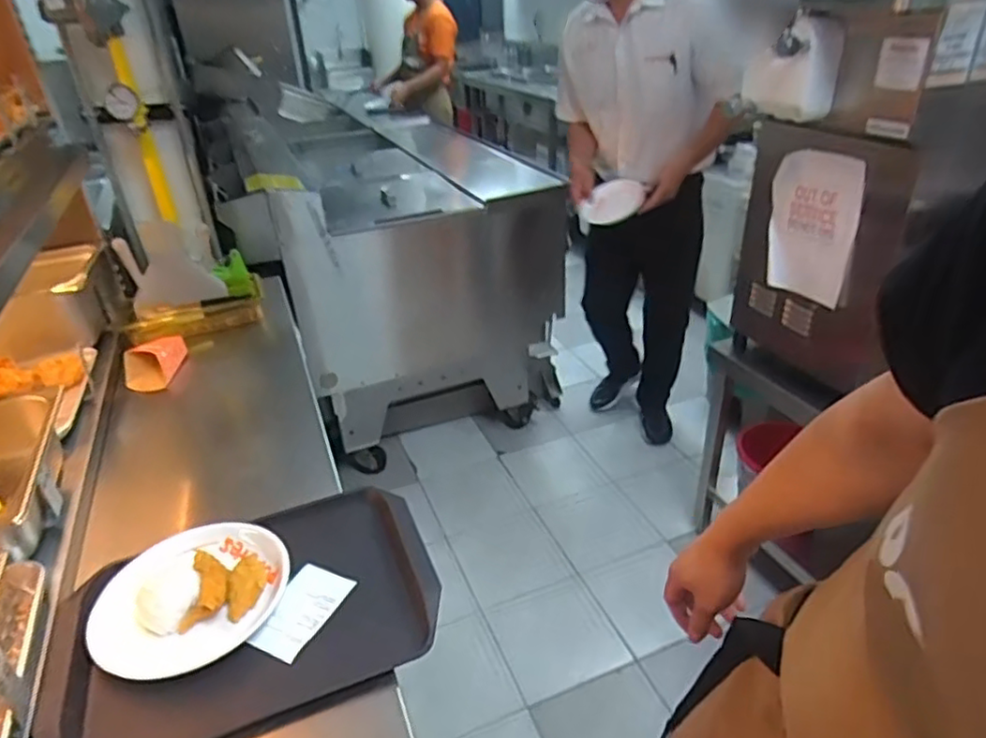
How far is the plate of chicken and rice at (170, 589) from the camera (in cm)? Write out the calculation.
Edge pixels: (90, 656), (285, 546)
Physical span ≈ 26.9 cm
Span in pixels = √((285 − 90)² + (656 − 546)²) = 224 px
Focal length ≈ 640 px
Depth = focal length × physical span / span in pixels = 640 × 26.9 / 224 = 76.9 cm
